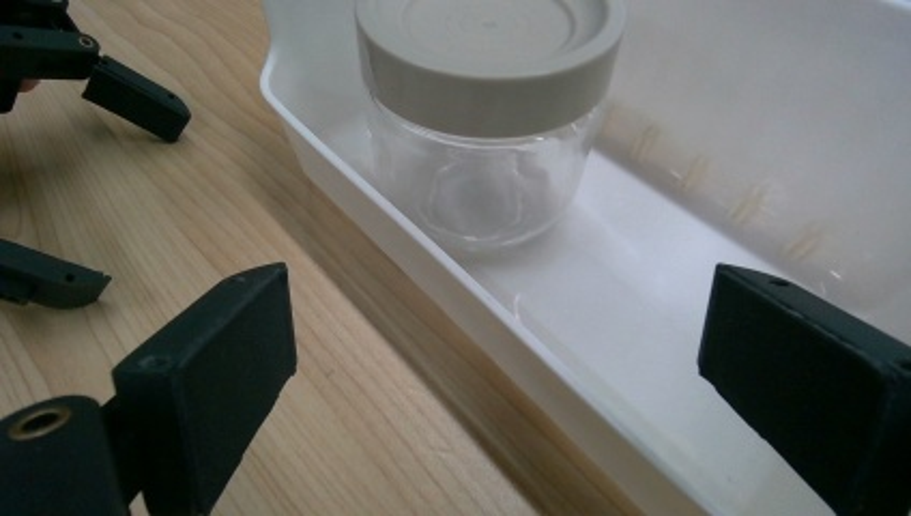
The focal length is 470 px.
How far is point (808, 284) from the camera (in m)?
0.184
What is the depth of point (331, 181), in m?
0.175
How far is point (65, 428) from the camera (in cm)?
5.3
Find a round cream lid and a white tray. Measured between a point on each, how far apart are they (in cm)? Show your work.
Round cream lid: at (488, 69), depth ≈ 11.6 cm
White tray: at (581, 308), depth ≈ 17.9 cm
Difference in the image plane ≈ 7.7 cm
Depth difference = 17.9 - 11.6 = 6.3 cm
Distance = √(difference in the image plane² + depth difference²) = √(7.7² + 6.3²) = 9.9 cm
